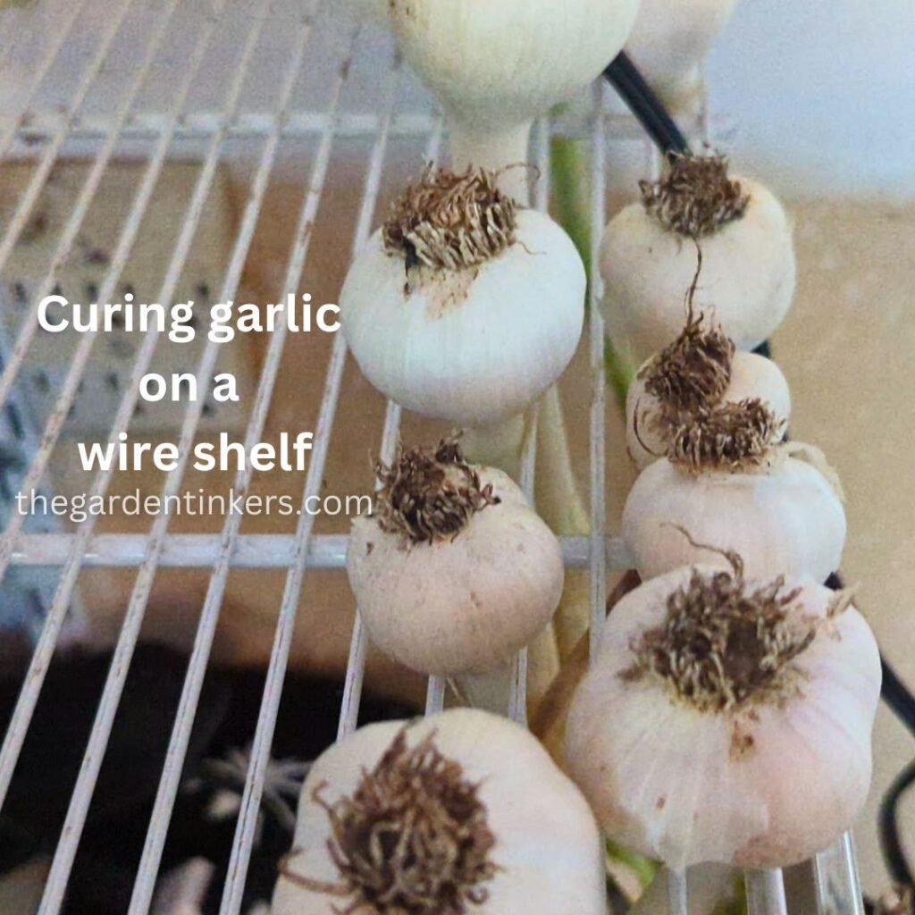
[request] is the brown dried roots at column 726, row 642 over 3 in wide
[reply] no
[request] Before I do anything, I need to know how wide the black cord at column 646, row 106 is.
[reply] roughly 0.3 in
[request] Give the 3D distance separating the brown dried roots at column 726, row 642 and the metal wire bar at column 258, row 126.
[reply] roughly 10.6 in
